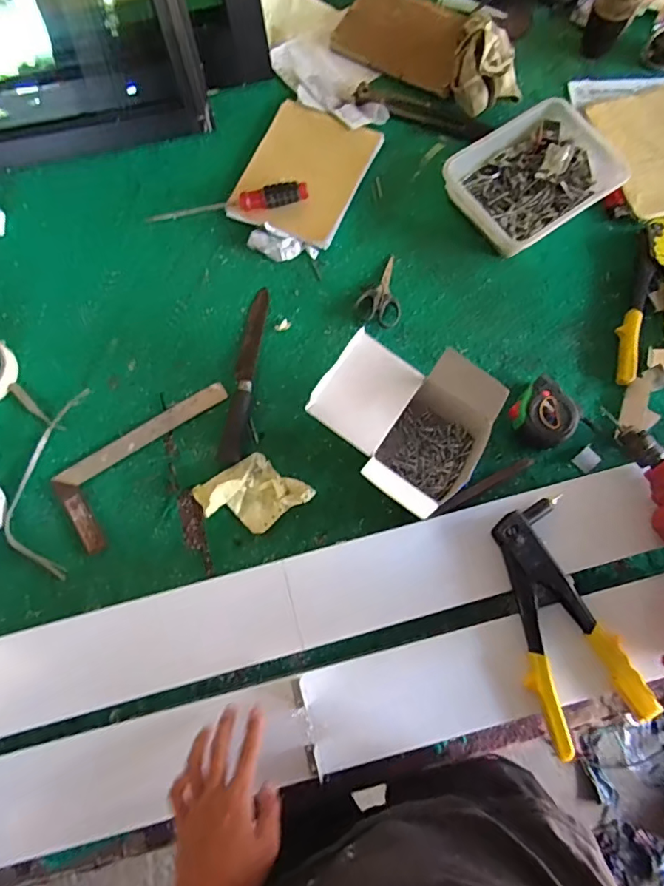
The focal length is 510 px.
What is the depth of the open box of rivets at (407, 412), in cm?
60.4
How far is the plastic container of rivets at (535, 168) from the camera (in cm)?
72.5
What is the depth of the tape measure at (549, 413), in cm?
64.8
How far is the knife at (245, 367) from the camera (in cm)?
67.4
